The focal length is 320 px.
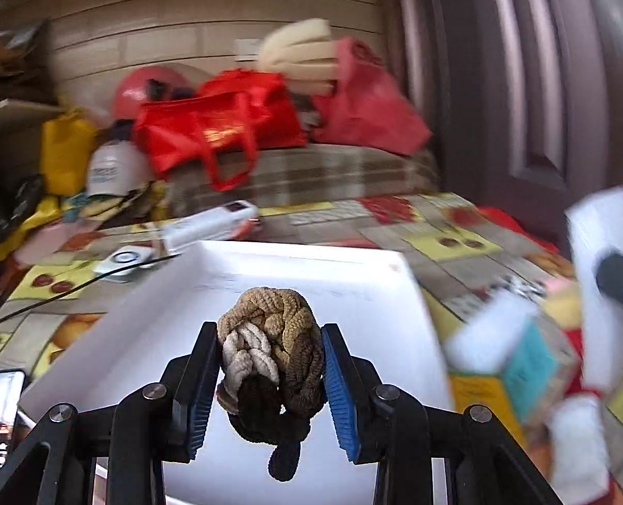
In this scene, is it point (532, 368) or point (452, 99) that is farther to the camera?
point (452, 99)

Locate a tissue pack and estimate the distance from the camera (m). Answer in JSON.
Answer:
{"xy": [527, 369], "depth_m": 0.163}

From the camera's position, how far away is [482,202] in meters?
0.943

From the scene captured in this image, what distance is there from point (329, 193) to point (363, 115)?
223 mm

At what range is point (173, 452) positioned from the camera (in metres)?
0.060

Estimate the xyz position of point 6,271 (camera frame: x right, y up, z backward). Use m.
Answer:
(-0.881, -0.053, -0.611)

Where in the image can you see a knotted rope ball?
[270, 364]

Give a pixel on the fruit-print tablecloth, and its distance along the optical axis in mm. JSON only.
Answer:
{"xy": [439, 234], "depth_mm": 530}

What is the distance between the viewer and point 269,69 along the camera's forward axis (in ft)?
2.501

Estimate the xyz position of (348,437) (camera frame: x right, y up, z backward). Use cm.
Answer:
(1.1, -4.7, -7.2)

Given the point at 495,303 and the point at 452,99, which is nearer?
the point at 495,303

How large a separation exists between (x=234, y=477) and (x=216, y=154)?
675mm

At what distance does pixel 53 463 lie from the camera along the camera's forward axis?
39 millimetres

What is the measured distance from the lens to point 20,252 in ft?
2.047

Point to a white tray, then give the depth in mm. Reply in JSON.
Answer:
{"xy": [309, 265], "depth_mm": 377}

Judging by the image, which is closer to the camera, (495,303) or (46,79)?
(495,303)

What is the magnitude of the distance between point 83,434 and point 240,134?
0.700 metres

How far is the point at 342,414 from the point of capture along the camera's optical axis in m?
0.079

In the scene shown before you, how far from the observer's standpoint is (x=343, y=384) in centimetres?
8.4

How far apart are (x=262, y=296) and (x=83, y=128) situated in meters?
0.910

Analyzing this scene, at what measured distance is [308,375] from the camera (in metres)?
0.100
